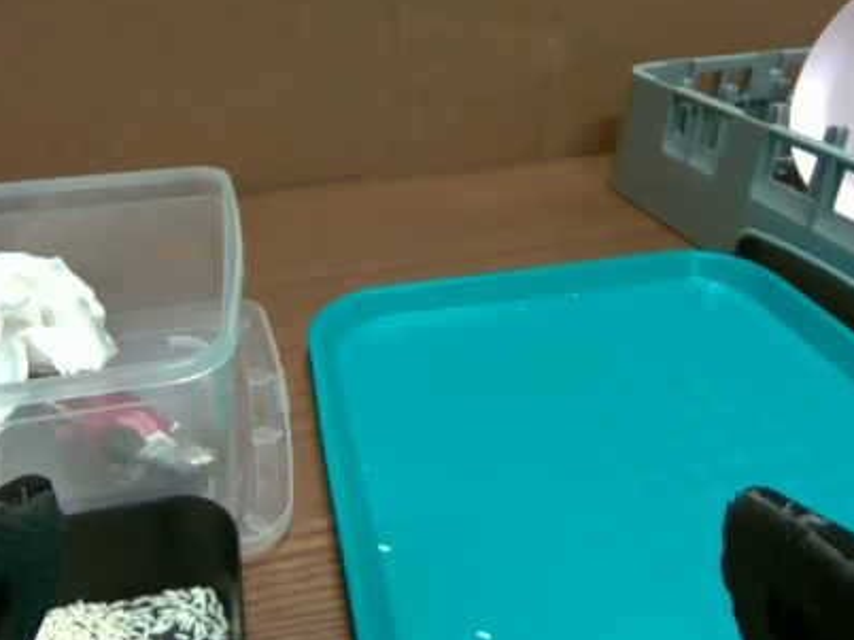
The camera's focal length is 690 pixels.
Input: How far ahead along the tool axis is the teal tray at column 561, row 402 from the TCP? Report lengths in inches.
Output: 8.8 inches ahead.
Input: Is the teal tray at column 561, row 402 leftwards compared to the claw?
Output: No
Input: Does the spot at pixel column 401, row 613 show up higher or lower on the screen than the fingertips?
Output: In the picture, the spot at pixel column 401, row 613 appears lower than the fingertips.
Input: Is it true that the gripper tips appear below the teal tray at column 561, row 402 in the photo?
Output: Yes.
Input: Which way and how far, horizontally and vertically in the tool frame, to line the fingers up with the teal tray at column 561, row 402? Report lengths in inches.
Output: Go 3.4 inches right and 5.9 inches down.
